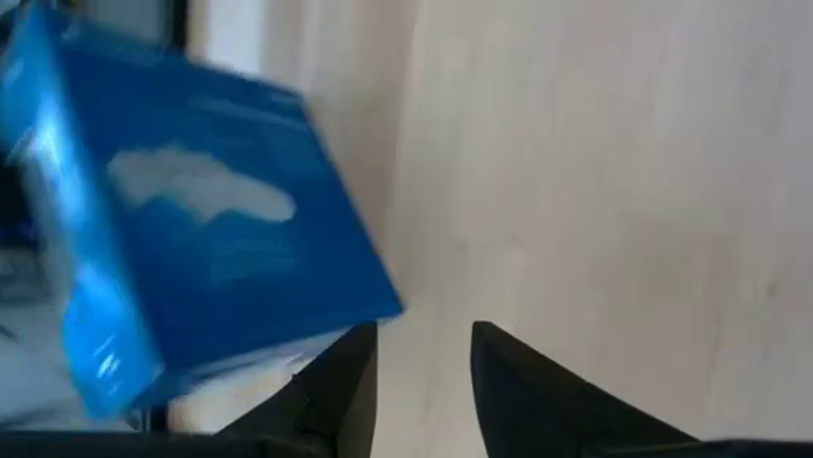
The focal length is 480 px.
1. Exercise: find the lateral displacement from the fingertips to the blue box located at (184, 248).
Something like 9.8 centimetres to the left.
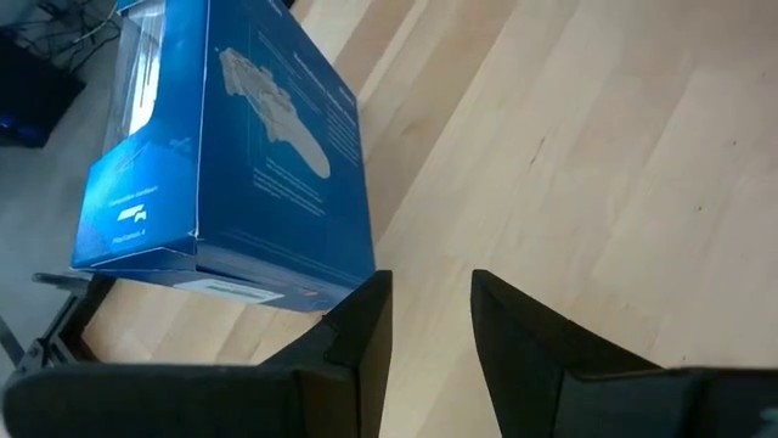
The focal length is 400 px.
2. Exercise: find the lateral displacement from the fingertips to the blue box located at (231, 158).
Something like 8.3 centimetres to the left.
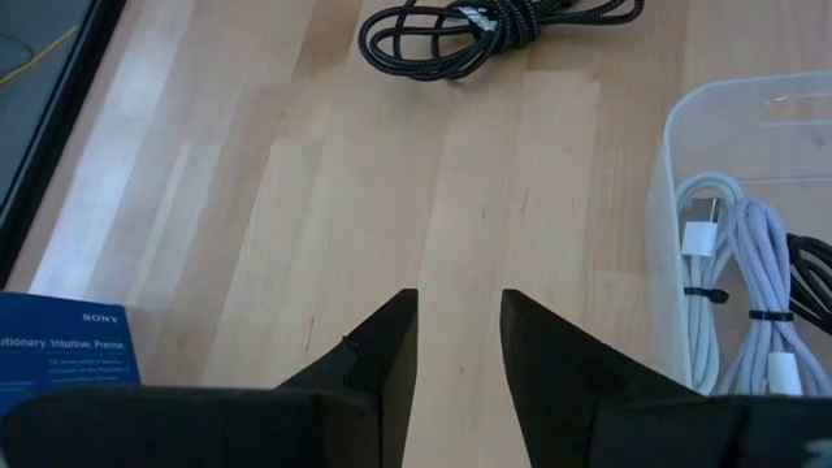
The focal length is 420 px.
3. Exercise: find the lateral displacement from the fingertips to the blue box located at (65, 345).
Something like 24.2 centimetres to the left.
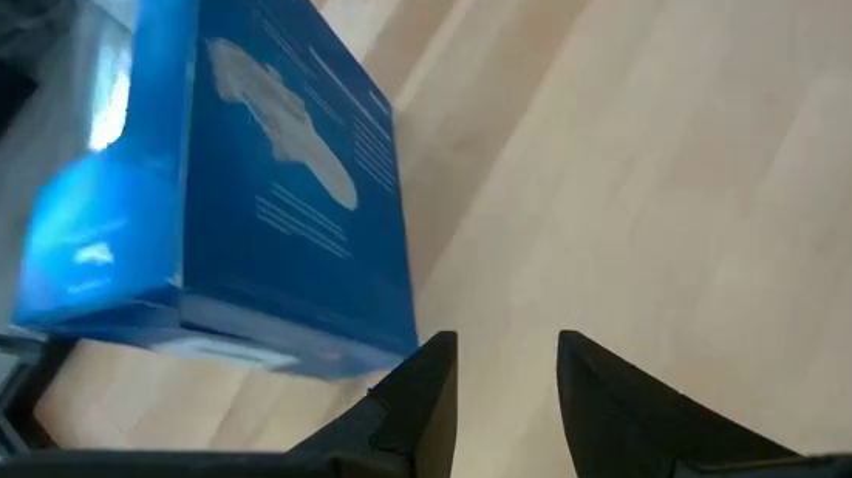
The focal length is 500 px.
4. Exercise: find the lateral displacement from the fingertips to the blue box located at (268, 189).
Something like 8.5 centimetres to the left.
